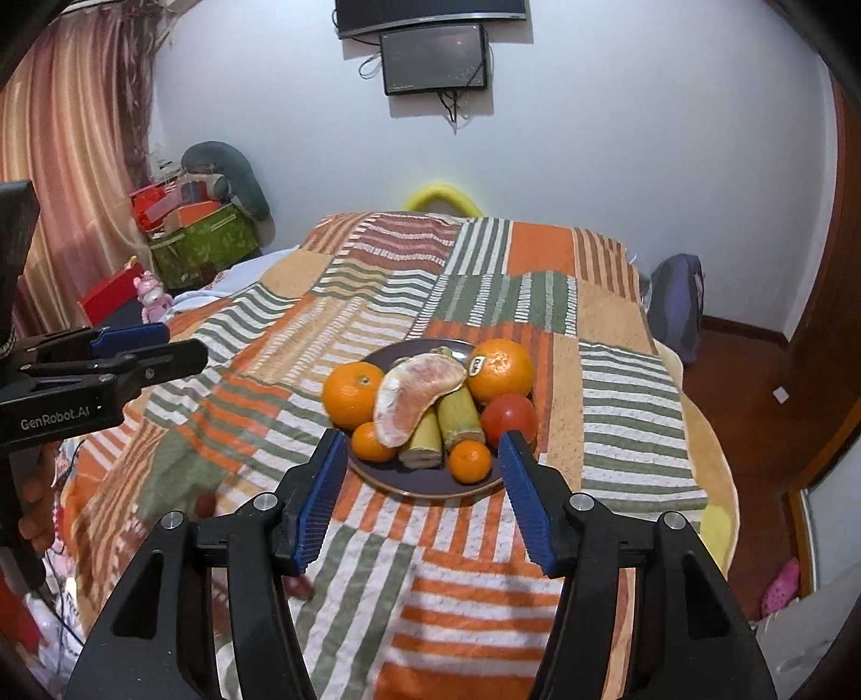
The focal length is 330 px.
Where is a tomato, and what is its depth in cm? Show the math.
Position in the image: (512, 415)
Edge pixels: (480, 420), (538, 423)
Size in pixels = √((538 − 480)² + (423 − 420)²) = 58 px
True size ≈ 4.8 cm
Distance = focal length × true size / size in pixels = 330 × 4.8 / 58 = 27.3 cm
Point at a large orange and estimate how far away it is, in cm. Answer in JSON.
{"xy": [353, 393], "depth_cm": 27.2}
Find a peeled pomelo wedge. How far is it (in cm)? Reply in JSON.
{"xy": [415, 396], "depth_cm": 26.9}
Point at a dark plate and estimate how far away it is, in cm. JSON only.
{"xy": [431, 485], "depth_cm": 24.7}
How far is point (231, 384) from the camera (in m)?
0.355
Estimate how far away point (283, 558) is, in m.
0.062
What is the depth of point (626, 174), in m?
0.975
